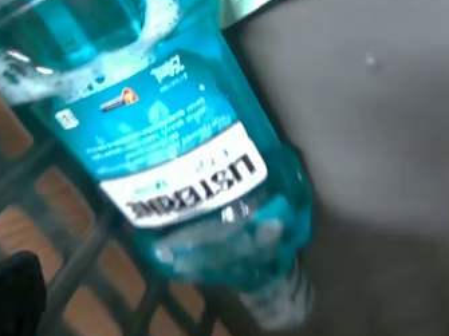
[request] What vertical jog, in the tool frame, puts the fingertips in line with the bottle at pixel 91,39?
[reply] 1.5 inches up
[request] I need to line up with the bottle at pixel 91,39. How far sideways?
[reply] 1.9 inches left
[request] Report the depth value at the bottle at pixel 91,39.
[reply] 5.3 inches
